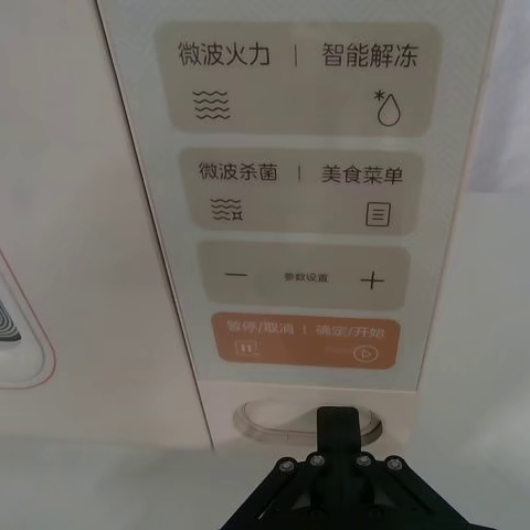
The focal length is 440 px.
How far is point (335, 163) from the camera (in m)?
0.102
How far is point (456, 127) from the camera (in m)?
0.096
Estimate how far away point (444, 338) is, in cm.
26.1
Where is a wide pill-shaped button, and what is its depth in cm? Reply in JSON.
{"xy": [266, 417], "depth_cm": 16.7}
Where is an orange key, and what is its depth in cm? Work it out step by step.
Pixel: (306, 341)
Edge pixels: (214, 337), (398, 345)
Size in the image = sqrt((398 - 214)^2 + (345 - 337)^2) = 184 px
True size: about 5.9 cm
Depth = focal length * true size / size in the image = 440 * 5.9 / 184 = 14.1 cm
